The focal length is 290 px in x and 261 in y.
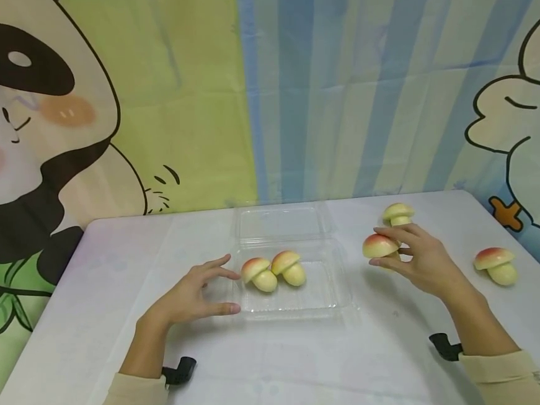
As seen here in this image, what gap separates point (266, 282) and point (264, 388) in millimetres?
187

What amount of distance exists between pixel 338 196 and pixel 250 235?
0.26 m

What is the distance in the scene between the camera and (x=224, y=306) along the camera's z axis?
465 millimetres

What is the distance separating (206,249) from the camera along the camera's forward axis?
2.104 ft

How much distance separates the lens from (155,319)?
1.360 ft

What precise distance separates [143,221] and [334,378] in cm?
56.8

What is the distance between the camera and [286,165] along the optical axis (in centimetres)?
67.8

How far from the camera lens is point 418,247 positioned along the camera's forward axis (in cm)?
46.3

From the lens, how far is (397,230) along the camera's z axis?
49.9 cm

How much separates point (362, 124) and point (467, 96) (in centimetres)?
22.2

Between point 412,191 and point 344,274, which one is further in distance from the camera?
point 412,191

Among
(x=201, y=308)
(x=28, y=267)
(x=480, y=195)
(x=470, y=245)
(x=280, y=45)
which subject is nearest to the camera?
(x=201, y=308)

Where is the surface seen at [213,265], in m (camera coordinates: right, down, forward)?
(-0.104, 0.128, 0.521)

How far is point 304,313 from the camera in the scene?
53.3 centimetres

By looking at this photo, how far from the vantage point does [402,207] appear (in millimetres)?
667

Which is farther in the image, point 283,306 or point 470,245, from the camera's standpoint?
point 470,245

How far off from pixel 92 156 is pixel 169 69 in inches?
11.13

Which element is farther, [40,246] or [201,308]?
[40,246]

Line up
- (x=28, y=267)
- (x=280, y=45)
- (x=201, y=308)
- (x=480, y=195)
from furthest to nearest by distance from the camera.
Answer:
(x=480, y=195), (x=28, y=267), (x=280, y=45), (x=201, y=308)

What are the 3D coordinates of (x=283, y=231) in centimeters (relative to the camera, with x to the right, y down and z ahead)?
(3.2, 7.6, 68.0)

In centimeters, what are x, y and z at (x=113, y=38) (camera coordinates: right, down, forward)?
(-25.0, -29.1, 46.1)

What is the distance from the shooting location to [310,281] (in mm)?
583

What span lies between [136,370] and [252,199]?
476mm
